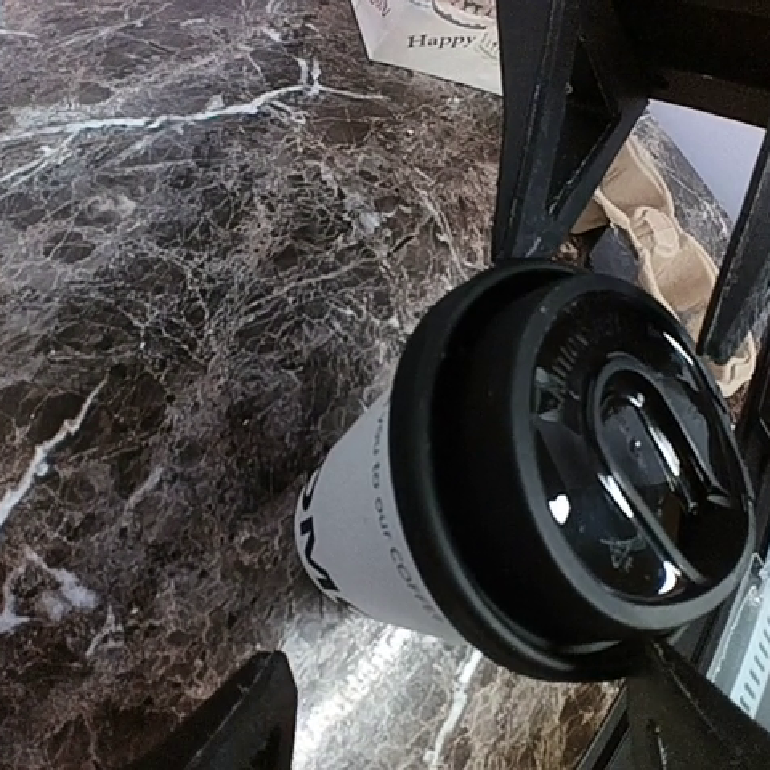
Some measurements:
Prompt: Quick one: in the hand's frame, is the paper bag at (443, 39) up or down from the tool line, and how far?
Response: 16.3 cm up

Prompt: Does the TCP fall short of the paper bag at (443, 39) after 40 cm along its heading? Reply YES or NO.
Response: NO

